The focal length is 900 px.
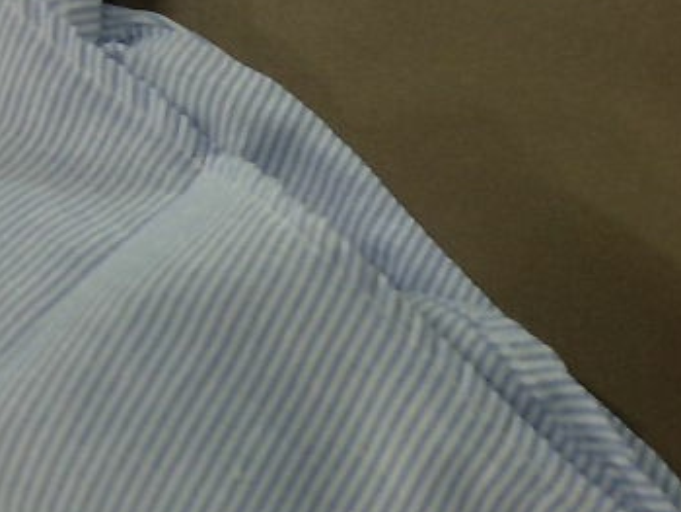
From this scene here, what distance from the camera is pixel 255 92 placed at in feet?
0.604

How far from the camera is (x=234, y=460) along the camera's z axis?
15.4cm

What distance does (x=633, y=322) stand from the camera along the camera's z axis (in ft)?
0.538

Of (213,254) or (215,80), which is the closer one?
(213,254)

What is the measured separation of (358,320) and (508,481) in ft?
0.122

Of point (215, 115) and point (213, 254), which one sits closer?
point (213, 254)

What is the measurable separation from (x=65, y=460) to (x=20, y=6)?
9.4cm

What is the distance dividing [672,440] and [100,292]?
0.349ft

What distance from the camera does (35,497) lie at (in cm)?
15.8

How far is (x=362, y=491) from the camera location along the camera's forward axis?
0.153m

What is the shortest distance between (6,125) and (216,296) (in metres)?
0.068

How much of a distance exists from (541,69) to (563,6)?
0.012 metres

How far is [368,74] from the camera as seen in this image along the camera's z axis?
0.182m

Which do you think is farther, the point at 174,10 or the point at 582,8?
the point at 174,10

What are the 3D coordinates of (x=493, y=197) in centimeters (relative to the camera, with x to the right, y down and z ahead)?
(3.0, -1.1, 17.3)

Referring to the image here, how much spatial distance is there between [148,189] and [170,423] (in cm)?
5.0

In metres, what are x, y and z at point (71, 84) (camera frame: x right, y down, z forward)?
(-0.055, -0.035, 0.186)

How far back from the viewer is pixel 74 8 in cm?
19.1

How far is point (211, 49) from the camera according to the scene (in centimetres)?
19.0

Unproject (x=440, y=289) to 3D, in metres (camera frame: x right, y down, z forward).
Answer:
(0.019, 0.006, 0.173)

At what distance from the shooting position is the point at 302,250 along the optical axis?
158mm
